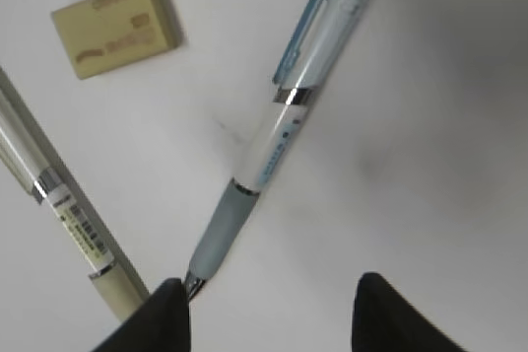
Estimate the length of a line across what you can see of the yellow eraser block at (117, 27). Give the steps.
Actual size: about 3.2 cm
Edge pixels: (64, 46), (167, 11)
Apparent size = sqrt((167 - 64)^2 + (46 - 11)^2) = 109 px
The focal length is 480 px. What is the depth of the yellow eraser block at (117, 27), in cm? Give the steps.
Distance = focal length * actual size / apparent size = 480 * 3.2 / 109 = 14.1 cm
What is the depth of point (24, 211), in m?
0.176
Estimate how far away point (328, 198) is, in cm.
17.0
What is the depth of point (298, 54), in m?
0.147
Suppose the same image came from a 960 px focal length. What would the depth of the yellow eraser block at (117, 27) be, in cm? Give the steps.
Distance = focal length * actual size / apparent size = 960 * 3.2 / 109 = 28.2 cm
